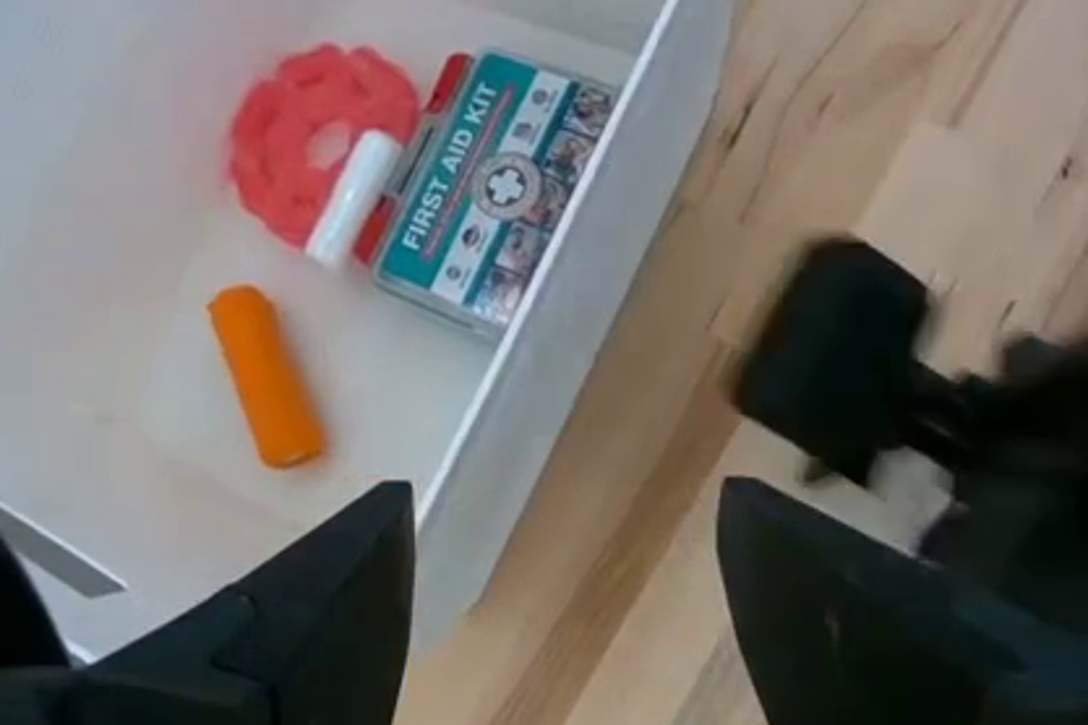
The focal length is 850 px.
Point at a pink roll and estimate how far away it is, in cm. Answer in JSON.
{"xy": [303, 116], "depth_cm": 49.7}
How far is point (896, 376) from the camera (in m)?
0.25
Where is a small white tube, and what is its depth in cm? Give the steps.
Location: (350, 191)
Edge pixels: (321, 263), (385, 134)
Apparent span = sqrt((385 - 321)**2 + (263 - 134)**2) = 144 px
Real span ~ 7.7 cm
Distance = focal length * real span / apparent span = 850 * 7.7 / 144 = 45.5 cm
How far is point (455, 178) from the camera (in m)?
0.44
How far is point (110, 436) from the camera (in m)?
0.47
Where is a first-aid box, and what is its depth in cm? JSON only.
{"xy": [491, 189], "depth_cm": 43.3}
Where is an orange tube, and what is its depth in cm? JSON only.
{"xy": [262, 376], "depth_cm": 46.8}
